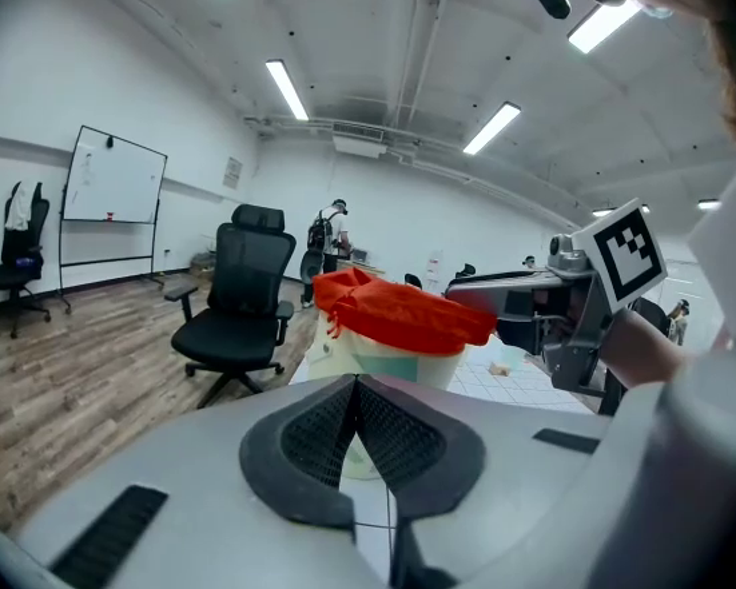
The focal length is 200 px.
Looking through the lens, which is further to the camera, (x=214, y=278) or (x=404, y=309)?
(x=214, y=278)

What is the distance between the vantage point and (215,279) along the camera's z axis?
1060 mm

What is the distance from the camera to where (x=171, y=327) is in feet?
4.522

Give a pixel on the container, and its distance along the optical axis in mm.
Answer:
(398, 317), 150 mm

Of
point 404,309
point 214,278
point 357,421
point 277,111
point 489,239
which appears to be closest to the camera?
point 357,421

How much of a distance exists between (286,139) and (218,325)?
14.670ft

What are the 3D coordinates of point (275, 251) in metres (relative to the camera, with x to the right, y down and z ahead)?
(-0.587, -0.268, 1.188)

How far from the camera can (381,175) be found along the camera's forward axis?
3700 millimetres

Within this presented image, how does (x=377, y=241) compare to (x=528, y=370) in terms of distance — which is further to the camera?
(x=377, y=241)

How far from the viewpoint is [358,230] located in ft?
12.820

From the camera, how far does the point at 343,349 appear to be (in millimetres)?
180

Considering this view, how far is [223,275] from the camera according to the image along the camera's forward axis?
1.075m

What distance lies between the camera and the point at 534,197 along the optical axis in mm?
3544

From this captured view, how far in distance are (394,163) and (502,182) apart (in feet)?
7.825

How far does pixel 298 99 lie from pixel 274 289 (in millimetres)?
2636

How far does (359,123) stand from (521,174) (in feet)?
12.100

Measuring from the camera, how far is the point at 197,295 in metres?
2.142

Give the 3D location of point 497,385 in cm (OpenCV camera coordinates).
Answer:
(35.3, 25.3, 48.7)
